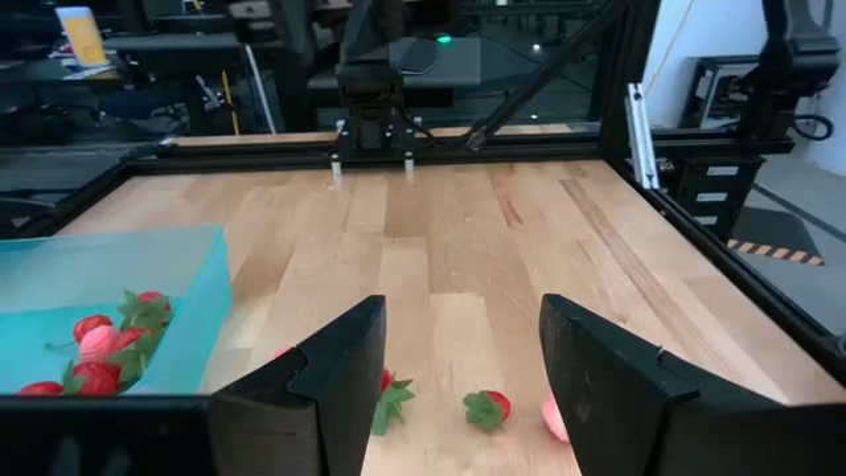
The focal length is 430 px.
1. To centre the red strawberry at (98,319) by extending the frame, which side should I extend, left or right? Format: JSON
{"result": "left"}
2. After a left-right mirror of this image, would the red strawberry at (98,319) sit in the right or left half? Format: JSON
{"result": "right"}
